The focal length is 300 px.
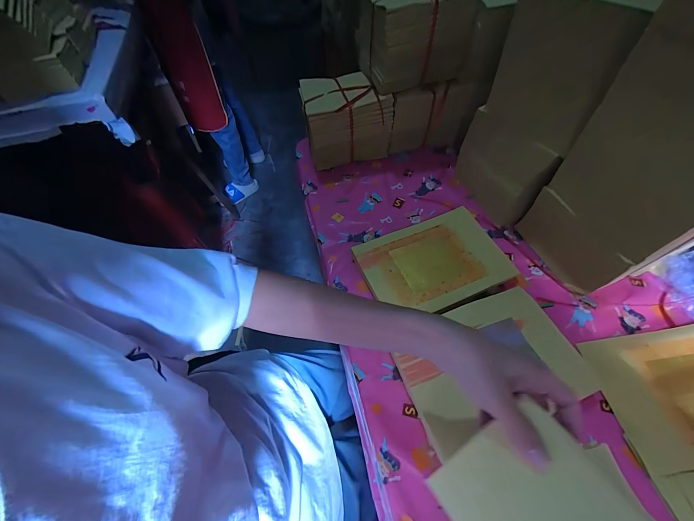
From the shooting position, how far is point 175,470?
0.731ft

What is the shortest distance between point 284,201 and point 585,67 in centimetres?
138.1

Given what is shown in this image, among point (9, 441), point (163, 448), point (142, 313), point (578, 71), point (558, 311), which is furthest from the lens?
point (558, 311)

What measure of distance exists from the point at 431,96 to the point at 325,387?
597 millimetres

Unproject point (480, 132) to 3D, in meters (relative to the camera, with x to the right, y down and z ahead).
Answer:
(0.233, -0.223, 0.532)

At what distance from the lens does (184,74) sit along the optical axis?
123.8 cm

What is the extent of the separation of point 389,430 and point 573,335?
1.002 feet

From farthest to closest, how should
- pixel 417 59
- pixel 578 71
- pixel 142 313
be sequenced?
pixel 417 59 > pixel 578 71 > pixel 142 313

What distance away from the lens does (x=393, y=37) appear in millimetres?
479

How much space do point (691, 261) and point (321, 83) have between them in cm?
68.9

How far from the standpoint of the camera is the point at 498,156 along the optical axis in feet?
1.73

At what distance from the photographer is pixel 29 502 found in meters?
0.14

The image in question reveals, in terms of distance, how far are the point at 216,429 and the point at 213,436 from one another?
18 millimetres

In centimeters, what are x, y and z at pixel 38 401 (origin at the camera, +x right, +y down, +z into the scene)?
(-16.6, 7.6, 16.3)

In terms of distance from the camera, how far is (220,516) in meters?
0.26

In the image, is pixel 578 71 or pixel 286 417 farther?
pixel 286 417

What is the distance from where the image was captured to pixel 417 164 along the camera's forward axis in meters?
0.65

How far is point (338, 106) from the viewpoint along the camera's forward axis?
0.54 m

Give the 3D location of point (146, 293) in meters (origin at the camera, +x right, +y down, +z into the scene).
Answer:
(-0.163, 0.027, 0.247)

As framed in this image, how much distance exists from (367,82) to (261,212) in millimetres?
1121

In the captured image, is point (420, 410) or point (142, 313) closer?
point (142, 313)

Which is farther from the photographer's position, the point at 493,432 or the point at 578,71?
the point at 578,71

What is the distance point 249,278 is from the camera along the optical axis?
1.042 feet
